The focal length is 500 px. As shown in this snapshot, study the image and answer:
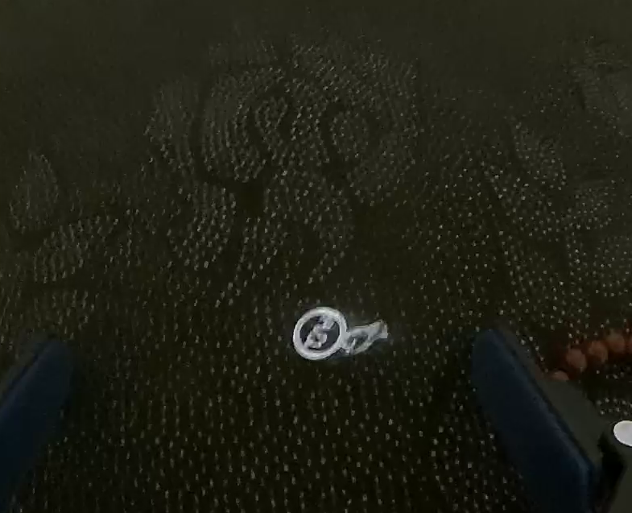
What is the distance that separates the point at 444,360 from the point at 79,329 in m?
0.09

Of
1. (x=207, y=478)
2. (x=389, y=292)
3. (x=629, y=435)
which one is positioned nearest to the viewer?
(x=629, y=435)

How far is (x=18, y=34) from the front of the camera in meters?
0.17

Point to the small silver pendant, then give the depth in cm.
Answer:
(333, 334), 12.1 cm

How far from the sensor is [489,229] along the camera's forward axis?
138 millimetres

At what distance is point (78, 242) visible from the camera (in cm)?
12.8

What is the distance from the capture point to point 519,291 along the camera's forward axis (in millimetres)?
129

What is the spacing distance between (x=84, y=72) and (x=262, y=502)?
0.516 feet

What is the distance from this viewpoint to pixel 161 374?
11.3cm

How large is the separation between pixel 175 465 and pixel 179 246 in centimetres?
5.8

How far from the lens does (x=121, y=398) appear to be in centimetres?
10.9

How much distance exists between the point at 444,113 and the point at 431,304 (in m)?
0.07

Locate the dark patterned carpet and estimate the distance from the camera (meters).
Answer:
(265,154), 0.146 meters

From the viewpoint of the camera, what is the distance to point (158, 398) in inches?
4.31

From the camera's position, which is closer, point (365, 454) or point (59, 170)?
point (365, 454)

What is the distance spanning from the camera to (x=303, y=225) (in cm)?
13.5

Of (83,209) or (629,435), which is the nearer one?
(629,435)

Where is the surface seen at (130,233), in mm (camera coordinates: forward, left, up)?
(130, 51, 6)

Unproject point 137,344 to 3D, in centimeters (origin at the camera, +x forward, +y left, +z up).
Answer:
(11.6, 4.4, -2.3)
